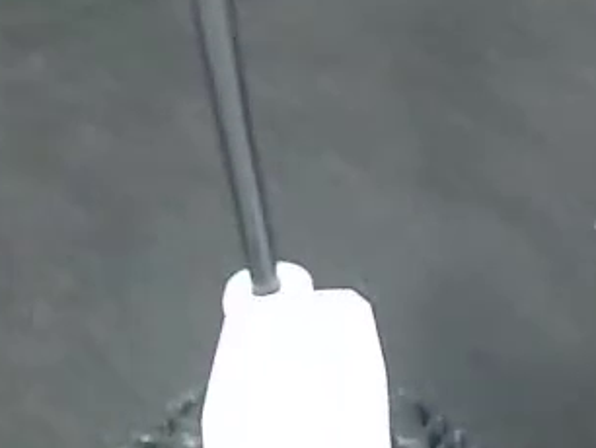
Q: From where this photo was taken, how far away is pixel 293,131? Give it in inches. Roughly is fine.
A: 7 in
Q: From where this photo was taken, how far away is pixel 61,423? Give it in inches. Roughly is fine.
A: 8 in
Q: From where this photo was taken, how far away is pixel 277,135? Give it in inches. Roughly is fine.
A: 7 in
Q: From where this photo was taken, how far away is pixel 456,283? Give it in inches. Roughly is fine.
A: 8 in
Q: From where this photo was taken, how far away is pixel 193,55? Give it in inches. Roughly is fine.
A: 7 in
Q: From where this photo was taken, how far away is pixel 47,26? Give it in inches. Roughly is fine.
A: 7 in
